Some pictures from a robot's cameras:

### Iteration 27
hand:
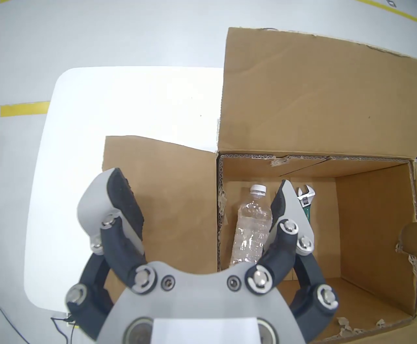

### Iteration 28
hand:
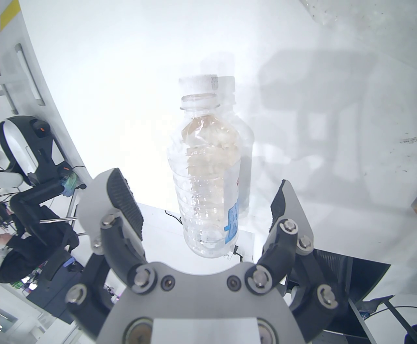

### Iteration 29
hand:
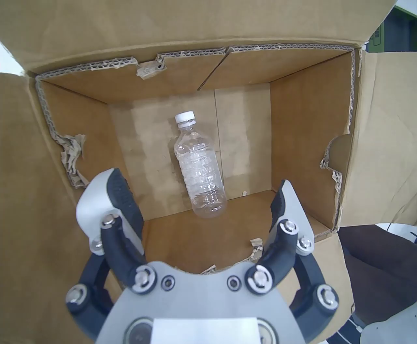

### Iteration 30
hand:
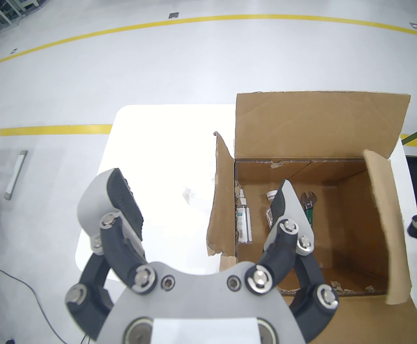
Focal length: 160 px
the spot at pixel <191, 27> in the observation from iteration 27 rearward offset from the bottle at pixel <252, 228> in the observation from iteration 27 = 85.8 centimetres
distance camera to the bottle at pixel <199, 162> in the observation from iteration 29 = 25.6 centimetres
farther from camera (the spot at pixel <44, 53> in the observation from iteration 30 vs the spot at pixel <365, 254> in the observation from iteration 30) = the spot at pixel <44, 53> in the observation from iteration 30
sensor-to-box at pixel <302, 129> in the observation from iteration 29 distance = 24.3 centimetres
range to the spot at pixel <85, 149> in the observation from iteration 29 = 15.0 centimetres
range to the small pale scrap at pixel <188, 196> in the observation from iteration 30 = 47.0 centimetres
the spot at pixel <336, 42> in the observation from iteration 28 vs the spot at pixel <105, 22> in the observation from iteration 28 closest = the spot at pixel <336, 42> in the observation from iteration 28
